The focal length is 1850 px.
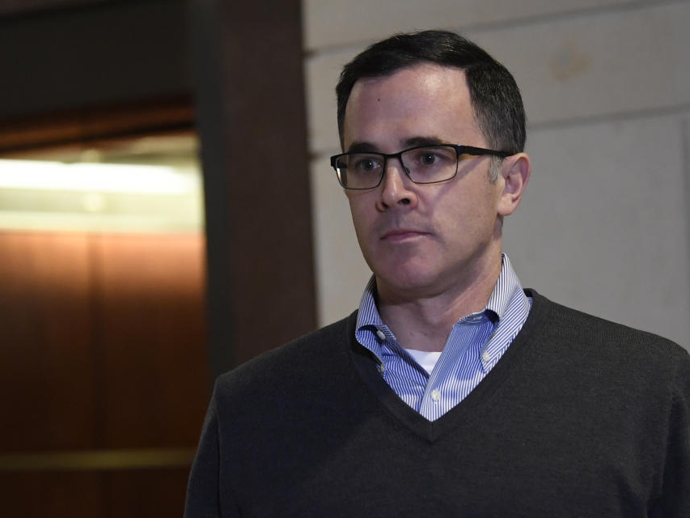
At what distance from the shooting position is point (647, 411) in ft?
9.49

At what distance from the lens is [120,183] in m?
9.39

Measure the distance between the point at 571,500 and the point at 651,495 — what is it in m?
0.19

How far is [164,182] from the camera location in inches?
379

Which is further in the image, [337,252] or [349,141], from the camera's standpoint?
[337,252]

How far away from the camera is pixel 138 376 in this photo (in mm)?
9440

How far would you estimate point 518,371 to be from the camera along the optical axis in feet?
9.76

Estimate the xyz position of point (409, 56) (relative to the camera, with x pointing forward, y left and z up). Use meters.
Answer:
(3.22, -0.11, 0.35)

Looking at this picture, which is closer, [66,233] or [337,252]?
[337,252]

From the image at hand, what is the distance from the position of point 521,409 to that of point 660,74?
8.53ft

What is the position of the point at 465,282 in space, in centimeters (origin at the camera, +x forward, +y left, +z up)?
(323, -21, -4)

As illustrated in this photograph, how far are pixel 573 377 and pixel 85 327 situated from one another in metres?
6.57

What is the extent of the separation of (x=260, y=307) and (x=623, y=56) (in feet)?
4.78

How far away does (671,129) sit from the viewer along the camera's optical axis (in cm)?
529

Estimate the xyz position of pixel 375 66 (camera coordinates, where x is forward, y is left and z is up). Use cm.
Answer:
(324, -5, 34)

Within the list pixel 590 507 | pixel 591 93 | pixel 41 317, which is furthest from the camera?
pixel 41 317

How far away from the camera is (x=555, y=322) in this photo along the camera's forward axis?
3150mm

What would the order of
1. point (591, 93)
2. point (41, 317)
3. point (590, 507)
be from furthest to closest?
1. point (41, 317)
2. point (591, 93)
3. point (590, 507)

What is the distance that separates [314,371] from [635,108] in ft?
7.89

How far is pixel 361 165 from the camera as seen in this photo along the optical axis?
3182 millimetres

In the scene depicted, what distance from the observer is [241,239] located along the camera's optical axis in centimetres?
601

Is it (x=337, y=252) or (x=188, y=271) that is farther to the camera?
(x=188, y=271)

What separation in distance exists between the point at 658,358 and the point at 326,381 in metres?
0.56
